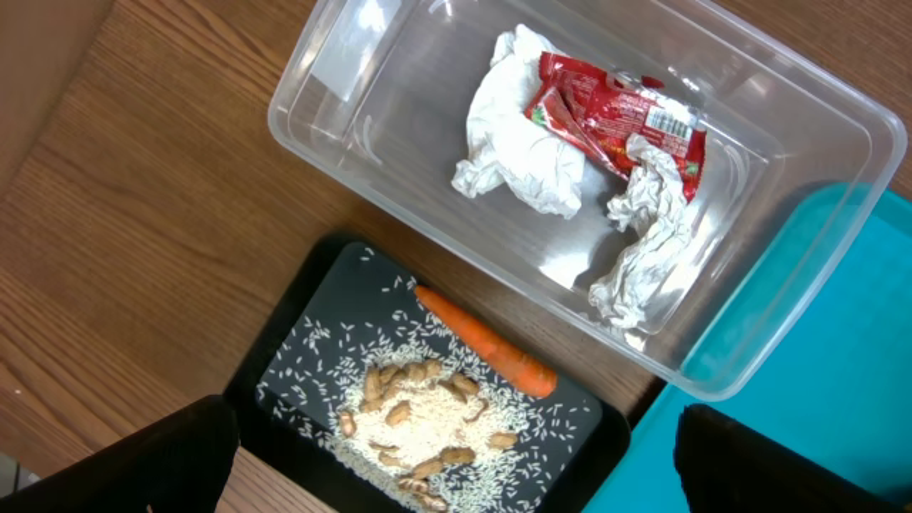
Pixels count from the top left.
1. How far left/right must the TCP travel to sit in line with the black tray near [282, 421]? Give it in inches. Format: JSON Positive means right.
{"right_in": -5.7}
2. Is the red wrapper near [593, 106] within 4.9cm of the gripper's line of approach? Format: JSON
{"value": false}
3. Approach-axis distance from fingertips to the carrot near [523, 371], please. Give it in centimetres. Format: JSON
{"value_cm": 20.1}
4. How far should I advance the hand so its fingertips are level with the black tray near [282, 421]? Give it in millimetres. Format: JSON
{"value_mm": 215}
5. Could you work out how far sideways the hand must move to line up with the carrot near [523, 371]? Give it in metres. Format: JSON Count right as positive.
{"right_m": 0.049}
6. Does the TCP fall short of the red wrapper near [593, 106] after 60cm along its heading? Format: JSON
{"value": false}
